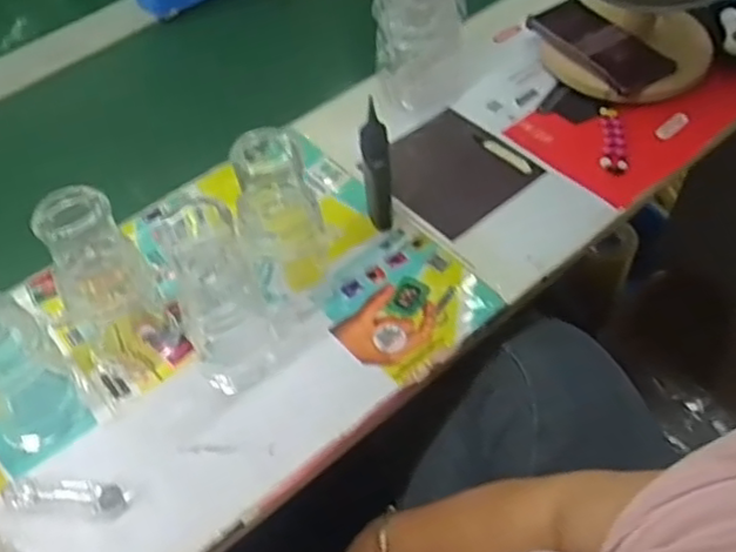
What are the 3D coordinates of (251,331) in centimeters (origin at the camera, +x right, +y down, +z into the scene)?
(-10.6, 5.1, 64.4)

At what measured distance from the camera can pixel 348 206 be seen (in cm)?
74.3

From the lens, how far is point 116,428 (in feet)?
1.934

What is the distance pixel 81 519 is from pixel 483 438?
350mm

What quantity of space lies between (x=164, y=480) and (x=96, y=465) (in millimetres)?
63

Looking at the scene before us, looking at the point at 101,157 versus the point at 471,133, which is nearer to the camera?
the point at 471,133

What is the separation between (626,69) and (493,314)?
37.3 cm

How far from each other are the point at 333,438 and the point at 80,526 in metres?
0.208

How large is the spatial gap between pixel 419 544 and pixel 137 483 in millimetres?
230

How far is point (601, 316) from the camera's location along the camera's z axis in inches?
47.67

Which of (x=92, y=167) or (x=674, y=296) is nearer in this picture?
(x=92, y=167)

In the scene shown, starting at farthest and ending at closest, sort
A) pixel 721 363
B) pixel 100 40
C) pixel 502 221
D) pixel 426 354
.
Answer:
pixel 721 363 > pixel 100 40 > pixel 502 221 > pixel 426 354

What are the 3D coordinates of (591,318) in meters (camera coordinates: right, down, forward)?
(0.373, 0.072, 1.205)

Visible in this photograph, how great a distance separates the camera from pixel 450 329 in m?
0.644

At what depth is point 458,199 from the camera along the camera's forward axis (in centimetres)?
80.0

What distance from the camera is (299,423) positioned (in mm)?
601

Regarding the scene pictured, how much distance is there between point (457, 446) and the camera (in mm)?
671

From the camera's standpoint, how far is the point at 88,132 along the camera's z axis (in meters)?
0.945

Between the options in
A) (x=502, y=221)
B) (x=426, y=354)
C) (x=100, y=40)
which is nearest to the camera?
(x=426, y=354)

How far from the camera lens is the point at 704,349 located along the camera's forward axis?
1.138m

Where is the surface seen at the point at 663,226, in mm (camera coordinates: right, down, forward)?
(497, -84, 1214)

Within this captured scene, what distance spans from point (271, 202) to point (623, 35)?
18.16 inches
